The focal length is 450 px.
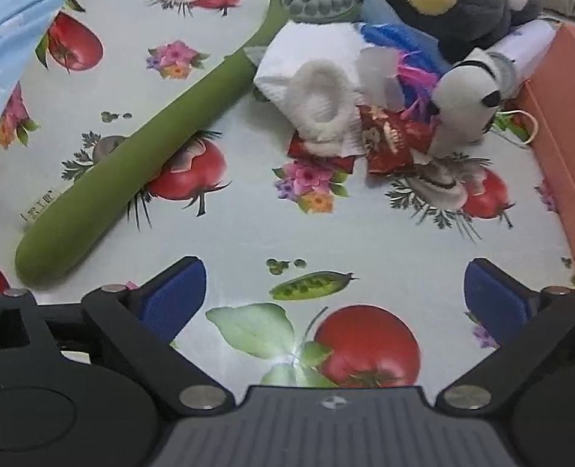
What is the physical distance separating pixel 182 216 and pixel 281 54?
0.526ft

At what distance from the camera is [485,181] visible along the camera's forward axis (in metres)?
0.380

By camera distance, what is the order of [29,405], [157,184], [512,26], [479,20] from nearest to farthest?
[29,405] → [157,184] → [479,20] → [512,26]

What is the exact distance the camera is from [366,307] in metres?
0.291

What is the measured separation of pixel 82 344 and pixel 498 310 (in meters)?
0.104

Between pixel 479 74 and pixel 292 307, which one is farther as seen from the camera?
pixel 479 74

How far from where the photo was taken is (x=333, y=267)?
0.998 feet

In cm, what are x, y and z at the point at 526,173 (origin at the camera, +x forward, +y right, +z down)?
(39.7, 23.6, -5.3)

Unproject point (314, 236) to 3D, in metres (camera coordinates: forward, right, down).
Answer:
(0.316, 0.019, 0.002)

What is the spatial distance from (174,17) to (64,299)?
320mm

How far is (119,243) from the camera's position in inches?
11.13

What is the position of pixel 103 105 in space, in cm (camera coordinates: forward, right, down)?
(34.3, -15.6, -10.1)

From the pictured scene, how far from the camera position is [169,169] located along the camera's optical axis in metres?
0.324

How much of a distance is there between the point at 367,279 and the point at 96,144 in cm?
22.6

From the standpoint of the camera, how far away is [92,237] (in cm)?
26.9

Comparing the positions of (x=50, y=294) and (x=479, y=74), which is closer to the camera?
(x=50, y=294)

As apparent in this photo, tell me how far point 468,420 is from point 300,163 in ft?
1.012

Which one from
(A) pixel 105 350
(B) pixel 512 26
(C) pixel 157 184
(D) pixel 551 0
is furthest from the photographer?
(D) pixel 551 0

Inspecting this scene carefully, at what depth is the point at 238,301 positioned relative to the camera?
0.911 ft

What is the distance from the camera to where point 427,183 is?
1.198 feet

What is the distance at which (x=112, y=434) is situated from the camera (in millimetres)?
54

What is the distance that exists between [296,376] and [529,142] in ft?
1.162

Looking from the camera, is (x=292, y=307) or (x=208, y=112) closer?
(x=292, y=307)
